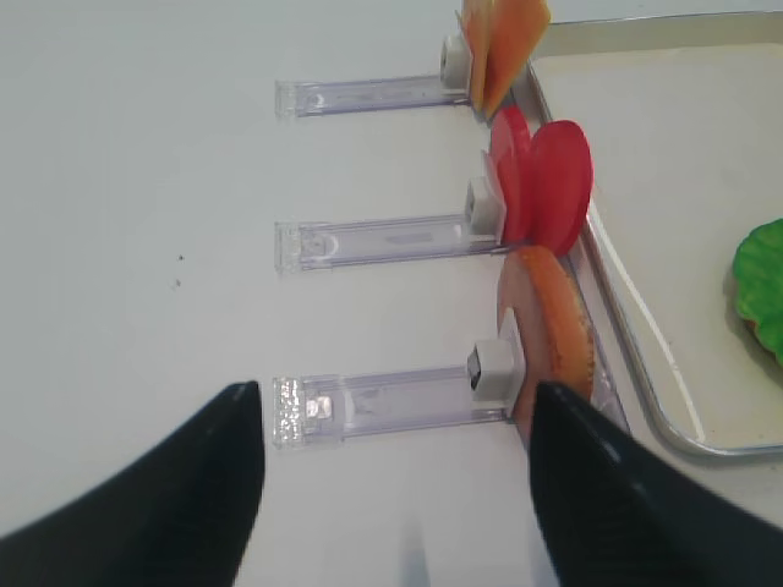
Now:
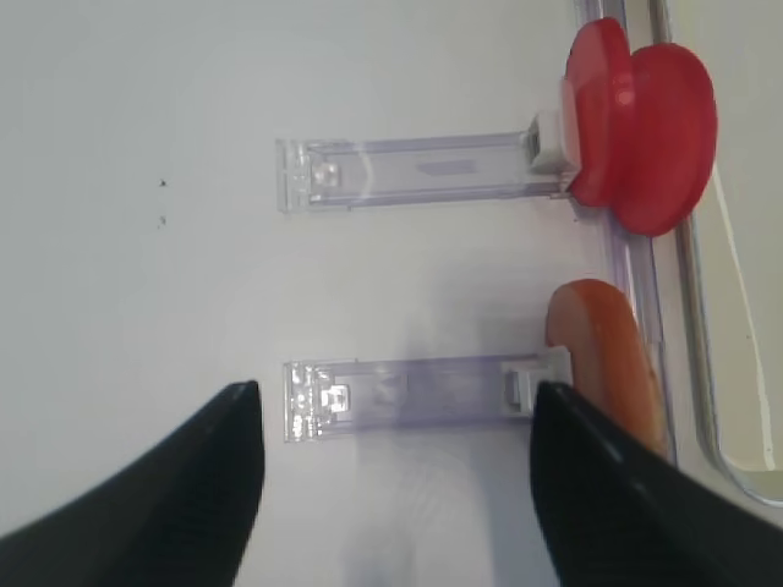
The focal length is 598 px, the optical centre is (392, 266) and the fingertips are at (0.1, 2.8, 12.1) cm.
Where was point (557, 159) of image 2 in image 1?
[488, 210]
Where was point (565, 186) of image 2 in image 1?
[500, 238]
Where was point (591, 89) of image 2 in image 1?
[505, 159]
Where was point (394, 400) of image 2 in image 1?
[373, 409]
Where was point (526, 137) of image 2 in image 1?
[466, 204]
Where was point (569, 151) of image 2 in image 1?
[496, 198]
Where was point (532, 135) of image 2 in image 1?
[470, 201]
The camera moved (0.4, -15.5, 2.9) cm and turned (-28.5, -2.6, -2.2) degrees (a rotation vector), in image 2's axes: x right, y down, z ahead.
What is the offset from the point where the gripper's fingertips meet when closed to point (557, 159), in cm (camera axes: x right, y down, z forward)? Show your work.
In image 1: (488, 210)
Lens distortion: small
Without the rotation = (488, 210) rotated by (28.5, 2.6, 2.2) degrees = (548, -132)
Disparity in y = -132 − 159 = -291 px
Pixels from centre = -132 − 266 = -398 px
Depth = (focal length × move down − pixels from centre × move ahead) ÷ disparity = (598 × (-15.5) − (-398) × 2.9) ÷ (-291) = (-9269 − (-1154.2)) ÷ (-291) = -8114.8 ÷ (-291) = 27.9 cm
Right of the camera = (x − centre x) × depth ÷ focal length = (557 − 392) × 27.9 ÷ 598 = 7.7 cm
Down from the camera = (y − centre y) × depth ÷ focal length = (159 − 266) × 27.9 ÷ 598 = -5.0 cm
From the fingertips = (right, down, depth) − fingertips = (7.7, -5.0, 27.9) − (0.1, 2.8, 12.1) = (7.6, -7.8, 15.8) cm
Would closing now pinch that exact spot? no
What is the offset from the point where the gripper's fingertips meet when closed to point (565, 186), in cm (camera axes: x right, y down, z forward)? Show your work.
In image 1: (500, 238)
Lens distortion: small
Without the rotation = (500, 238) rotated by (28.5, 2.6, 2.2) degrees = (557, -92)
Disparity in y = -92 − 186 = -278 px
Pixels from centre = -92 − 266 = -358 px
Depth = (focal length × move down − pixels from centre × move ahead) ÷ disparity = (598 × (-15.5) − (-358) × 2.9) ÷ (-278) = (-9269 − (-1038.2)) ÷ (-278) = -8230.8 ÷ (-278) = 29.6 cm
Right of the camera = (x − centre x) × depth ÷ focal length = (565 − 392) × 29.6 ÷ 598 = 8.6 cm
Down from the camera = (y − centre y) × depth ÷ focal length = (186 − 266) × 29.6 ÷ 598 = -4.0 cm
From the fingertips = (right, down, depth) − fingertips = (8.6, -4.0, 29.6) − (0.1, 2.8, 12.1) = (8.5, -6.8, 17.5) cm
Would closing now pinch that exact spot? no
